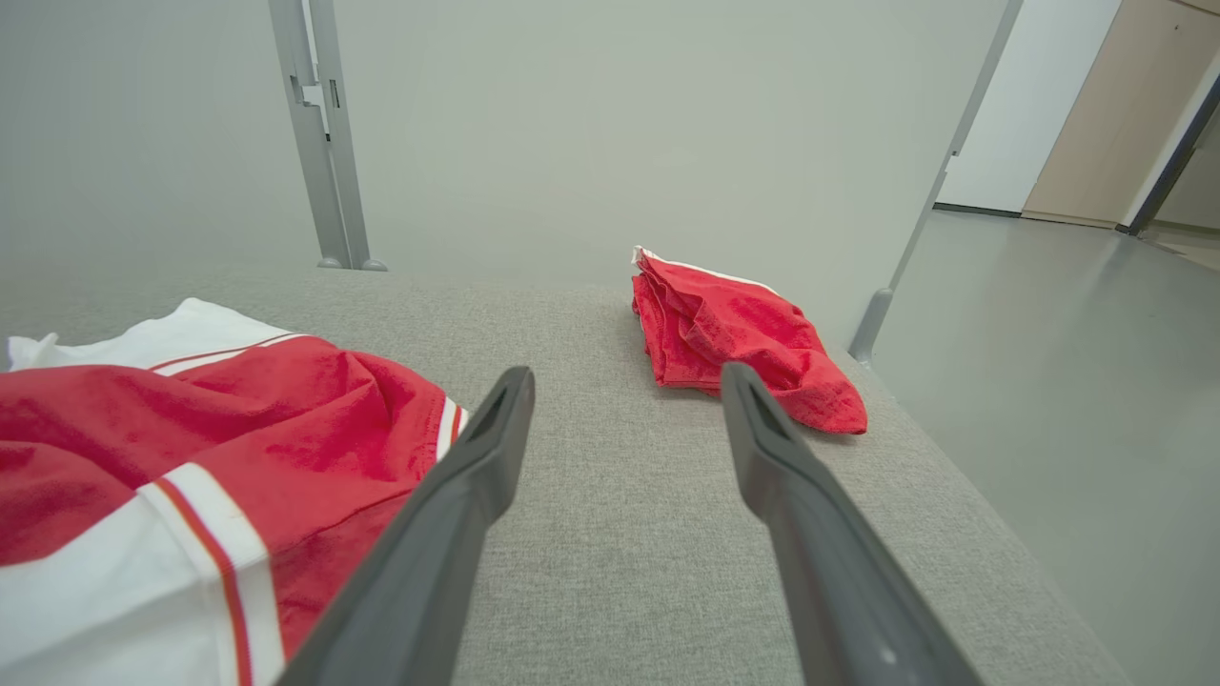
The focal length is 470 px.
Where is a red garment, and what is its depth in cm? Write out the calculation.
Pixel: (718, 320)
Edges: (635, 312), (843, 374)
Apparent span = sqrt((843 - 635)^2 + (374 - 312)^2) = 217 px
True span: about 14.7 cm
Distance from the camera = focal length * true span / apparent span = 470 * 14.7 / 217 = 31.8 cm
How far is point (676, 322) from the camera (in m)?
0.323
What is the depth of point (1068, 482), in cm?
127.5
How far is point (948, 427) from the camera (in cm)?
147.6
